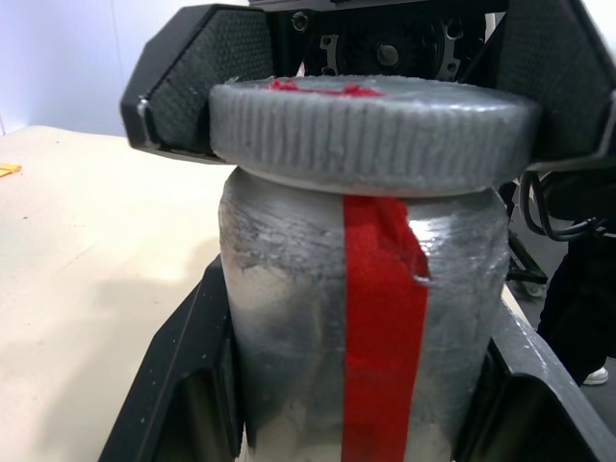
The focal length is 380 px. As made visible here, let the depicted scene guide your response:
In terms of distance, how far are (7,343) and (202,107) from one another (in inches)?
11.11

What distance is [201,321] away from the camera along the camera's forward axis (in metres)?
0.065

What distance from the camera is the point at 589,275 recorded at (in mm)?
832

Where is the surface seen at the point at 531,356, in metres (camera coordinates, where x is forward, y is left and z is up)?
(0.060, -0.036, -0.020)

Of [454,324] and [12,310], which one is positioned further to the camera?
[12,310]

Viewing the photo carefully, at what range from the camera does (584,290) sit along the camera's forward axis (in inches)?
33.02

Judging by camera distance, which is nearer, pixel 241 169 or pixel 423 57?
pixel 241 169

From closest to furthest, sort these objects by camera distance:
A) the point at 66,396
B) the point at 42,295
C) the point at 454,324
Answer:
the point at 454,324
the point at 66,396
the point at 42,295

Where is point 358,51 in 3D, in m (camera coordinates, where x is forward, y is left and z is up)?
(0.112, -0.015, 0.054)

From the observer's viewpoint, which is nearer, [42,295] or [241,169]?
[241,169]

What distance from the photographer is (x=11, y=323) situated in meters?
0.268

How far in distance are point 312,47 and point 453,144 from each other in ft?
0.231

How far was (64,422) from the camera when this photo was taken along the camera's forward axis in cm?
20.6

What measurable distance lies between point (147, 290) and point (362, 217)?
298 mm

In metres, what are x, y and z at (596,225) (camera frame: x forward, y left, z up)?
(0.278, -0.215, 0.005)

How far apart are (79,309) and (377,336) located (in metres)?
0.299

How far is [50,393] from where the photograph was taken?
221mm

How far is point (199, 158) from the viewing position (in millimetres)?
64

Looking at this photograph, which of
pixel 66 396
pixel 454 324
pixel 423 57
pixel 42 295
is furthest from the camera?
pixel 42 295

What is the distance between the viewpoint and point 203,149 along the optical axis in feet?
0.211

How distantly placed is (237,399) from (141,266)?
1.006 ft

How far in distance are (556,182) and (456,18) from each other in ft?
0.693

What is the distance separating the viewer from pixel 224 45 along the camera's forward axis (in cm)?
6.6
